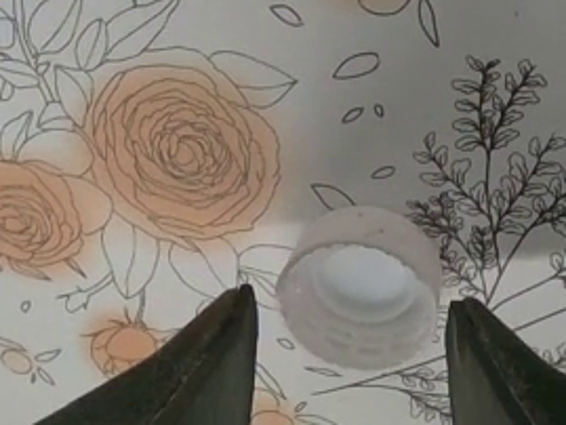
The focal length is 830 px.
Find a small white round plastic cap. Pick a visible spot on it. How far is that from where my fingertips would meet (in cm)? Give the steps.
Where the fingertips would meet: at (350, 311), depth ≈ 14.9 cm
Small white round plastic cap: at (358, 291), depth ≈ 14.6 cm
Ahead = object depth - fingertip depth = 14.6 - 14.9 = -0.3 cm
Right of the fingertips ≈ 0.2 cm
Down from the fingertips ≈ -0.4 cm
Straight-line distance = sqrt(ahead^2 + right^2 + down^2) = sqrt((-0.3)^2 + 0.2^2 + (-0.4)^2) = 0.5 cm
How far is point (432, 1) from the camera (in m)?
0.137
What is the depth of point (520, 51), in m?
0.139
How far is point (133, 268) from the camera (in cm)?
17.7
